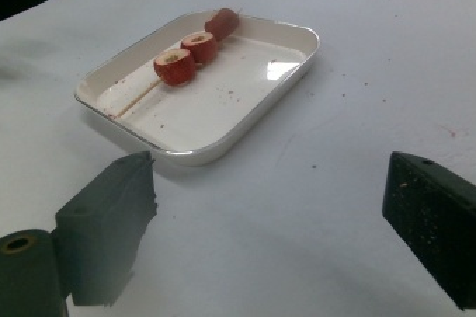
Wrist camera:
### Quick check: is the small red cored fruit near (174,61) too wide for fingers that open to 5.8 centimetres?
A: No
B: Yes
A: No

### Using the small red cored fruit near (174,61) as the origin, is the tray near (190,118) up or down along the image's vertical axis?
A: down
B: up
A: down

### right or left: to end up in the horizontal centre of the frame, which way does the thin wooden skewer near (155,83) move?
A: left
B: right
B: right

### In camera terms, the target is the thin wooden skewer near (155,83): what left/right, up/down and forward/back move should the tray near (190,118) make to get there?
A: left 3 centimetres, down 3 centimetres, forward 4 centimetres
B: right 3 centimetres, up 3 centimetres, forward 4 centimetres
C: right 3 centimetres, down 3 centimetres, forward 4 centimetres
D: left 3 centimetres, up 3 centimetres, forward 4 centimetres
D: left 3 centimetres, up 3 centimetres, forward 4 centimetres

